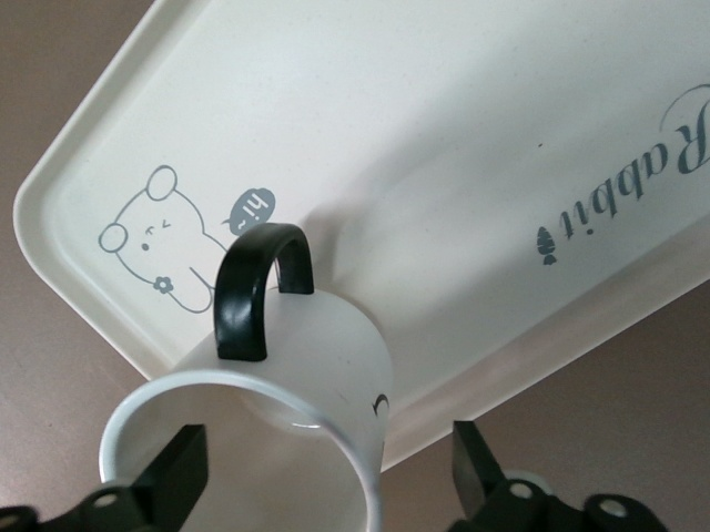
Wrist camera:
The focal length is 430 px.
- Is the tray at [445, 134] less than 300 millimeters from the gripper's fingertips?
- Yes.
- Is the black handle less than 30 millimeters from the gripper's fingertips?
- No.
